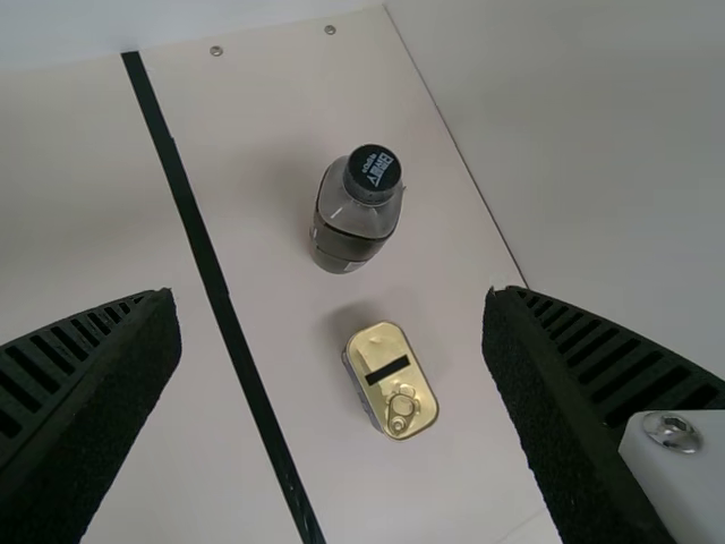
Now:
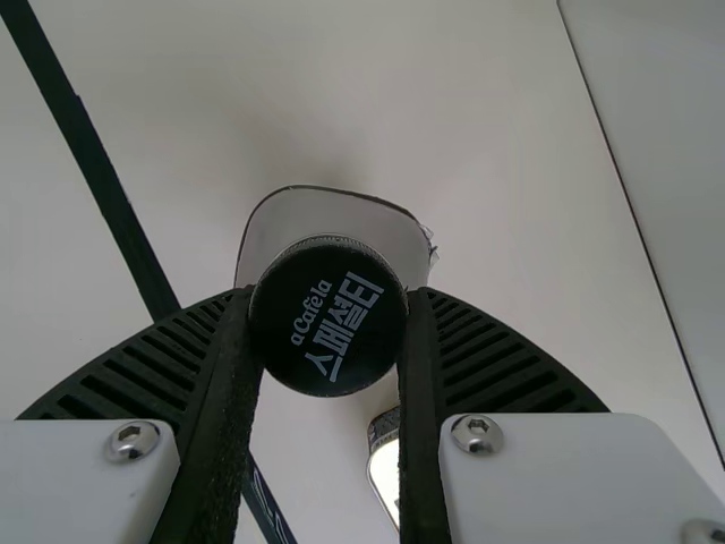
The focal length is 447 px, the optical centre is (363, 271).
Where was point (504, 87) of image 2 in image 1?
[417, 157]
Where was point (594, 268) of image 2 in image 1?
[477, 256]
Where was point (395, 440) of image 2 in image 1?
[364, 330]
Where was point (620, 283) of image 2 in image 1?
[494, 266]
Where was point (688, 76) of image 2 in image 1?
[503, 144]
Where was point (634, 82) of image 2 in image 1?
[483, 153]
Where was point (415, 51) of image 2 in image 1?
[368, 135]
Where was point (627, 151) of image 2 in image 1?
[486, 192]
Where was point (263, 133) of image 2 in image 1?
[282, 167]
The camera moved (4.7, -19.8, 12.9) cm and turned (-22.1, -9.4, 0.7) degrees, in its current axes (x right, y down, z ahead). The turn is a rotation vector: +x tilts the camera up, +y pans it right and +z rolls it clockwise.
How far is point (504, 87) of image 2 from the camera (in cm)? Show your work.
In image 1: (417, 157)
Lens distortion: small
Without the rotation = (417, 157) rotated by (22.1, 9.4, -0.7) degrees = (511, -70)
Parallax in y = -70 - 87 = -157 px
Pixels from centre = -70 - 271 = -341 px
Depth = (focal length · move down - pixels from centre · move ahead) / parallax = (447 · (-19.8) - (-341) · 12.9) / (-157) = (-8850.6 - (-4398.9)) / (-157) = -4451.7 / (-157) = 28.4 cm
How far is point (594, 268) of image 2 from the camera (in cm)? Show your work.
In image 1: (477, 256)
Lens distortion: small
Without the rotation = (477, 256) rotated by (22.1, 9.4, -0.7) degrees = (575, 62)
Parallax in y = 62 - 268 = -206 px
Pixels from centre = 62 - 271 = -209 px
Depth = (focal length · move down - pixels from centre · move ahead) / parallax = (447 · (-19.8) - (-209) · 12.9) / (-206) = (-8850.6 - (-2696.1)) / (-206) = -6154.5 / (-206) = 29.9 cm
